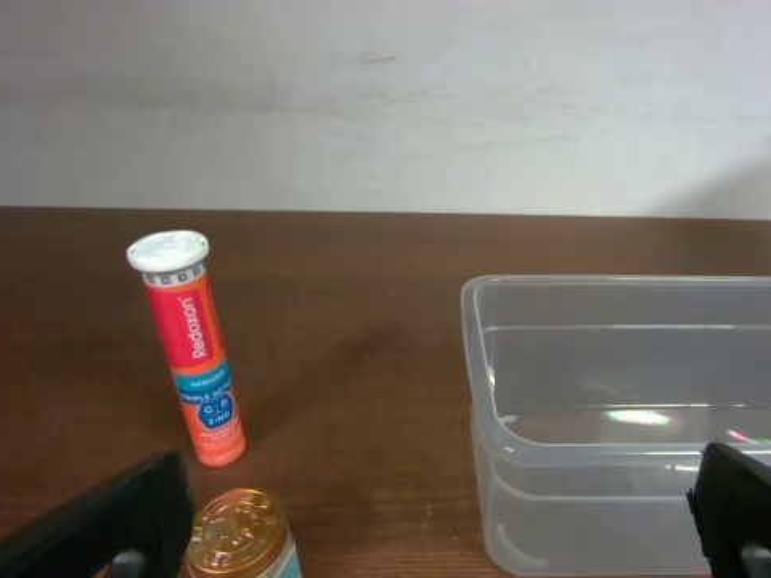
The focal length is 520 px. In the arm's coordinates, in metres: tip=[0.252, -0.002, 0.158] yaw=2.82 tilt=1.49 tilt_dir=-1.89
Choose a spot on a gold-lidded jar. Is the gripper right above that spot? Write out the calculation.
Gold-lidded jar: pixel (241, 546)
Going straight down, the gripper lands: below the image
Error right in the image ≈ -0.076 m
Error up in the image ≈ 0.059 m
Image right, in the arm's axes = (cos(yaw), sin(yaw)) = (cos(2.82), sin(2.82)) = (-0.949, 0.316)
Image up, in the arm's axes = (-sin(yaw), cos(yaw)) = (-0.316, -0.949)
Move = error right × image right + error up × image up = -0.076 × (-0.949, 0.316) + 0.059 × (-0.316, -0.949) = (0.053, -0.080) m
New position = tip + move = (0.252, -0.002) + (0.053, -0.080) = (0.305, -0.082) m
Length of the move = √(0.053² + (-0.080)²) = 0.096 m
Lined up (within 0.02 m)? 0.096 ≥ 0.02, so no
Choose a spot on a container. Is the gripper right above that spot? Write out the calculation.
Container: pixel (166, 256)
Going straight down, the gripper lands: below the image
Error right in the image ≈ -0.126 m
Error up in the image ≈ 0.145 m
Image right, in the arm's axes = (cos(yaw), sin(yaw)) = (cos(2.82), sin(2.82)) = (-0.949, 0.316)
Image up, in the arm's axes = (-sin(yaw), cos(yaw)) = (-0.316, -0.949)
Move = error right × image right + error up × image up = -0.126 × (-0.949, 0.316) + 0.145 × (-0.316, -0.949) = (0.074, -0.177) m
New position = tip + move = (0.252, -0.002) + (0.074, -0.177) = (0.326, -0.179) m
Length of the move = √(0.074² + (-0.177)²) = 0.192 m
Lined up (within 0.02 m)? 0.192 ≥ 0.02, so no
